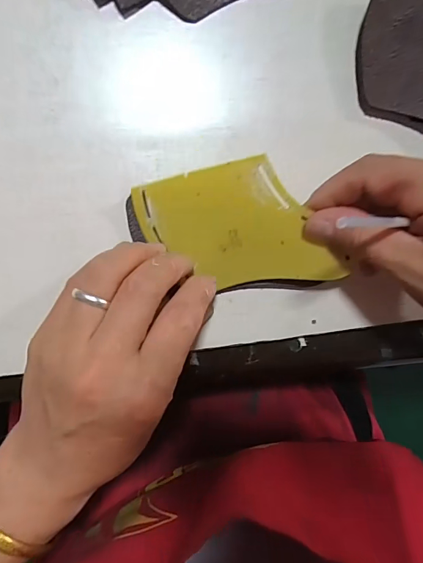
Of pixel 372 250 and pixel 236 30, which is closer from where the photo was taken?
pixel 372 250

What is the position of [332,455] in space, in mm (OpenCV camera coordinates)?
(63, 91, 209)

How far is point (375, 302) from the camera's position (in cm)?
26.9

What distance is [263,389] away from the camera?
336 millimetres

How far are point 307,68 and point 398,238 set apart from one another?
12.8cm

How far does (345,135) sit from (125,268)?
165mm

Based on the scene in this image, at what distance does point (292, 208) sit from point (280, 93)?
8.3 centimetres

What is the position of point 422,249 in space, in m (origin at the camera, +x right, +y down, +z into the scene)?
(0.098, -0.015, 0.185)

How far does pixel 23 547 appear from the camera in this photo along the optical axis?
202 millimetres

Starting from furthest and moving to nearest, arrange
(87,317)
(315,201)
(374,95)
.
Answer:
(374,95)
(315,201)
(87,317)

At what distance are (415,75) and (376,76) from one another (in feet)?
0.077

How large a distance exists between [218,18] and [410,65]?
0.382ft

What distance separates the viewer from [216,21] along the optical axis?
23.5 cm

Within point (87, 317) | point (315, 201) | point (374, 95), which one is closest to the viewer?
point (87, 317)

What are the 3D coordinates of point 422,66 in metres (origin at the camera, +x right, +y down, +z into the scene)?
(0.124, -0.127, 0.235)

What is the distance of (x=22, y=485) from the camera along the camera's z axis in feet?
0.644

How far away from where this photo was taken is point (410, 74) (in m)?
0.237

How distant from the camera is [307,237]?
0.225 meters

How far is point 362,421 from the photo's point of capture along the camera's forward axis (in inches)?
14.17

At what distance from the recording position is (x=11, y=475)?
0.653 ft

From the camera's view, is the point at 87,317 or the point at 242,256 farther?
the point at 242,256

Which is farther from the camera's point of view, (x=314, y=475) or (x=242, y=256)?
(x=242, y=256)

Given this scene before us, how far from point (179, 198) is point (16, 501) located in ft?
0.580
